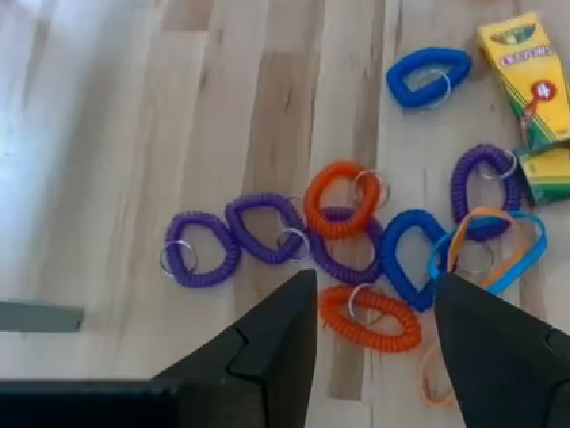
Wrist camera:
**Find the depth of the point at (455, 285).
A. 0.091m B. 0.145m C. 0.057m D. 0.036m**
A.

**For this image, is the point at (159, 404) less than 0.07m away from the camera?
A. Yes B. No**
A.

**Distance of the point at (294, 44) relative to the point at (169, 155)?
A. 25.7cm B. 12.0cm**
B.

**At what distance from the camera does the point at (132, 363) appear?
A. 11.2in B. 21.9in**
A.

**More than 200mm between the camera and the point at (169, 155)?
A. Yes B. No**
A.

